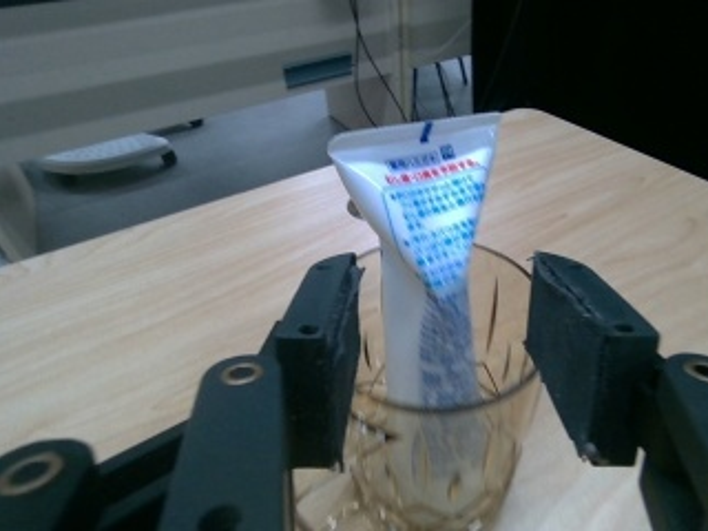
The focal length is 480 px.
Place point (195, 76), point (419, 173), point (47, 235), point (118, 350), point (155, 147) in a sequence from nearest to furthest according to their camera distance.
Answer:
1. point (419, 173)
2. point (118, 350)
3. point (195, 76)
4. point (47, 235)
5. point (155, 147)

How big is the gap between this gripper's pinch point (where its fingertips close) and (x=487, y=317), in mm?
74

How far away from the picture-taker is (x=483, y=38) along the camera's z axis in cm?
129.0

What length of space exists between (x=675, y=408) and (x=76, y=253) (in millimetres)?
403

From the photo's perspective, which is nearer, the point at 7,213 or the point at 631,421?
the point at 631,421

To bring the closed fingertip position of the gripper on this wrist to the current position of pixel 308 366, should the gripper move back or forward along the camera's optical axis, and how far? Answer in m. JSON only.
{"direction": "back", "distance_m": 0.037}

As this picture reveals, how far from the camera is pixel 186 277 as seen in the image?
0.342 metres

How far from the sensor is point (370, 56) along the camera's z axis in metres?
1.465

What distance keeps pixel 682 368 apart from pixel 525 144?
0.432 metres

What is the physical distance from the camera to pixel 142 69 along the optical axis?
1.214m

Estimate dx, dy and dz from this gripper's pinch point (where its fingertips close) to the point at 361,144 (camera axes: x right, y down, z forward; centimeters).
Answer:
(-1.8, -3.8, 1.0)

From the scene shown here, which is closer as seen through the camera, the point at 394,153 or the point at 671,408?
the point at 671,408

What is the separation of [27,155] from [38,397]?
1.158m

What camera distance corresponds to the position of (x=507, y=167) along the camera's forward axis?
423mm

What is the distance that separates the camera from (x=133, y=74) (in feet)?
3.971

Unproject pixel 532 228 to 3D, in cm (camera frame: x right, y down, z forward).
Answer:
(13.3, -2.7, 34.7)

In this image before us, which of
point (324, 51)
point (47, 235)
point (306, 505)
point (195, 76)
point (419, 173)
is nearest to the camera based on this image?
point (419, 173)

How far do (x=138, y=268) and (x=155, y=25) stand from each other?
104.9 cm

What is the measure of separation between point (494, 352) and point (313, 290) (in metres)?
0.112

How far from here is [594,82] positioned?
1.222m

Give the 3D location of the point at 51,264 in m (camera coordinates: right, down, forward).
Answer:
(-0.218, -0.001, 0.366)

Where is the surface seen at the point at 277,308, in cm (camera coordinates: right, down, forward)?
(-4.7, 2.7, 30.8)

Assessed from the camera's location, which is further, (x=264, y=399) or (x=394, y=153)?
(x=394, y=153)

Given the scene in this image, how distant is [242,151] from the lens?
75.03 inches

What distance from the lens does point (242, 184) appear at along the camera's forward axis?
1.695 m

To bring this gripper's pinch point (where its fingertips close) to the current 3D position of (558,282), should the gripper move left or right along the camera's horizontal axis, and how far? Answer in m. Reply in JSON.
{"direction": "right", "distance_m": 0.019}
